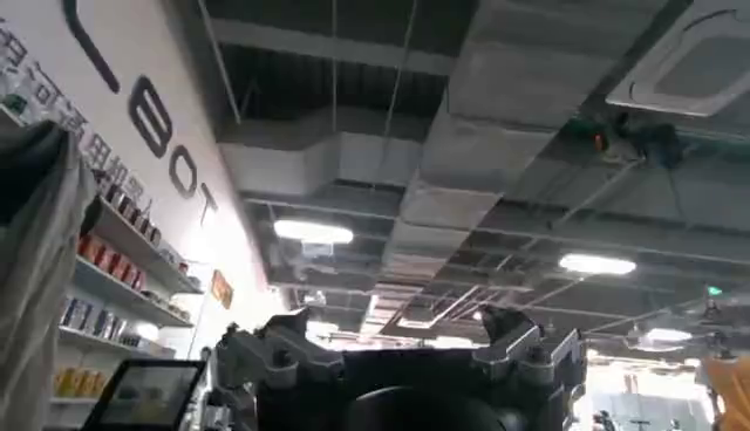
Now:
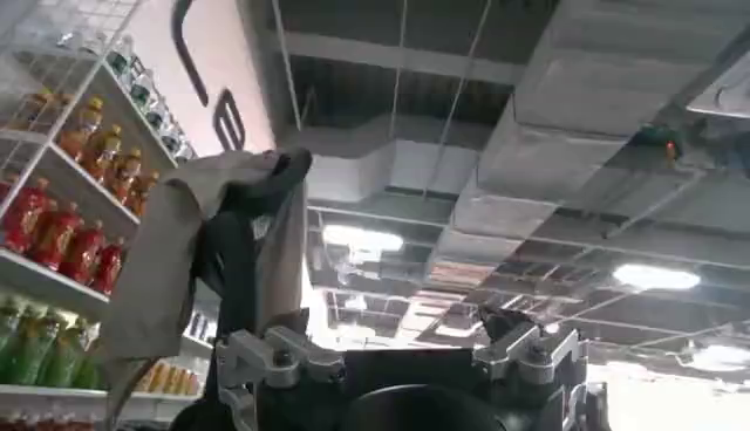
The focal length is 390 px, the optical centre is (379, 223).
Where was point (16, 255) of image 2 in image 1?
out of view
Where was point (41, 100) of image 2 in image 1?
out of view
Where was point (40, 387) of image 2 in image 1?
out of view
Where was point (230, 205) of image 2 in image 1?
moved
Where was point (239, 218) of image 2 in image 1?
moved
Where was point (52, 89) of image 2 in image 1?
out of view
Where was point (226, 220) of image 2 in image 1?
moved
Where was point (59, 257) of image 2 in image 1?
out of view
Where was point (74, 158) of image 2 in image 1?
out of view
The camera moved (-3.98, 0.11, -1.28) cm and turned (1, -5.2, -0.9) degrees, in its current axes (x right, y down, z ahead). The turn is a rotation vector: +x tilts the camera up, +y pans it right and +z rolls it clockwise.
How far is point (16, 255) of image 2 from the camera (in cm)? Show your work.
Match in image 1: out of view, so can't triangulate
Depth ≈ 72.6 cm
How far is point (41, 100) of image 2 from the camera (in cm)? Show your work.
Match in image 1: out of view, so can't triangulate
Depth ≈ 83.6 cm
